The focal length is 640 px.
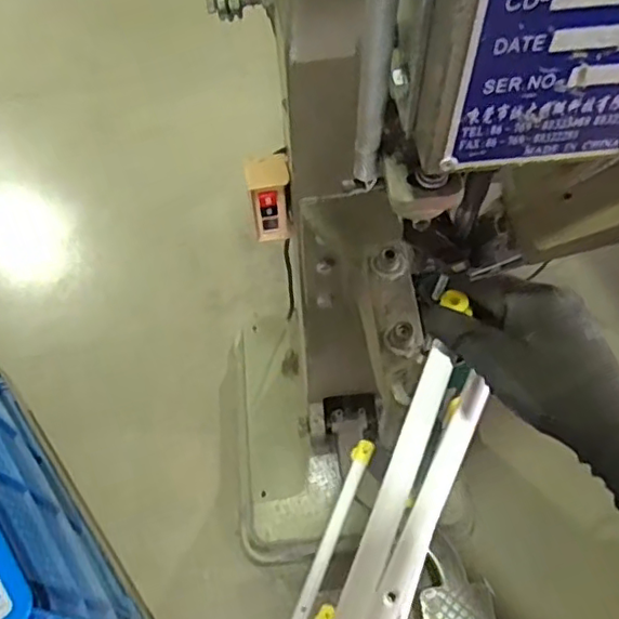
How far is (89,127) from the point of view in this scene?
209.0 cm

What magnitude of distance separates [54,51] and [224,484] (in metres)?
1.647

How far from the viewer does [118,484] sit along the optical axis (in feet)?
5.244

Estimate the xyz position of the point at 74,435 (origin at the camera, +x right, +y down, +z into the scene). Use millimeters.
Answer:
(-601, 322, 1638)

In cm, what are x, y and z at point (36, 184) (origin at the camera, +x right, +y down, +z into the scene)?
(-84.0, -38.4, 197.4)

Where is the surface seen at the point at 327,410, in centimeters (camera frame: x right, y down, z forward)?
(3.5, 20.0, 127.2)

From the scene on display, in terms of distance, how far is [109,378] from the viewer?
5.353 feet

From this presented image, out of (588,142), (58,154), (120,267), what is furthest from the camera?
(58,154)

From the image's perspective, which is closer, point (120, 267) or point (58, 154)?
point (120, 267)

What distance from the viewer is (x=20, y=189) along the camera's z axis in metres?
1.957

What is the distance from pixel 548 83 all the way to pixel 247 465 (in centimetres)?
123.8

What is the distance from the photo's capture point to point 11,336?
1.673 metres

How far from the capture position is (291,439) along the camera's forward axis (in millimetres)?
1352

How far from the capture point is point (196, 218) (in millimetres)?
1896

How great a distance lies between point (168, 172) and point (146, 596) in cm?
123.2

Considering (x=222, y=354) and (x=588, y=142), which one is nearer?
(x=588, y=142)

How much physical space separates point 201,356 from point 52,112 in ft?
3.649

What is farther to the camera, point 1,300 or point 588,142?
point 1,300

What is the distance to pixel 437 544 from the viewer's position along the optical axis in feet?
3.834

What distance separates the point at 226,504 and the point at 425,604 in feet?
1.523

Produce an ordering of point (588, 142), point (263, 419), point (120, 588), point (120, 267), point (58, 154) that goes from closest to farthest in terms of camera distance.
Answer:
point (588, 142), point (120, 588), point (263, 419), point (120, 267), point (58, 154)

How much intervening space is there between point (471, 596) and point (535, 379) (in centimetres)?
95.4

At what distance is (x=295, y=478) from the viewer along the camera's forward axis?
131.5 cm
